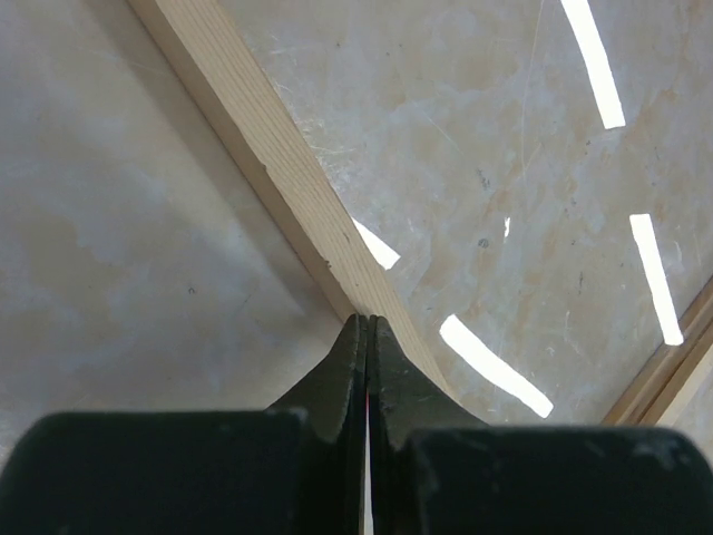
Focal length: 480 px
> At what distance from the camera does the spot at pixel (534, 80) appear?
1) 201 millimeters
2) 321 millimeters
1
> How much distance lies between the spot at pixel (389, 233) and the spot at pixel (179, 331), point to point?
1) 335 millimeters
2) 206 millimeters
3) 78 millimeters
4) 127 millimeters
3
> Say which is more distant from the camera: the spot at pixel (328, 215) or the spot at pixel (559, 458).
1) the spot at pixel (328, 215)
2) the spot at pixel (559, 458)
1
> distance camera the spot at pixel (179, 331)
1) 143 millimeters
2) 34 millimeters
3) 70 millimeters
4) 296 millimeters
1
> Which object lies further away from the lens, the spot at pixel (389, 233) or the spot at pixel (113, 27)?
1) the spot at pixel (113, 27)
2) the spot at pixel (389, 233)
2
> Can you tell how far the spot at pixel (293, 333) is from the camera?
1) 827 millimeters
2) 161 millimeters
3) 480 millimeters
4) 278 millimeters
2
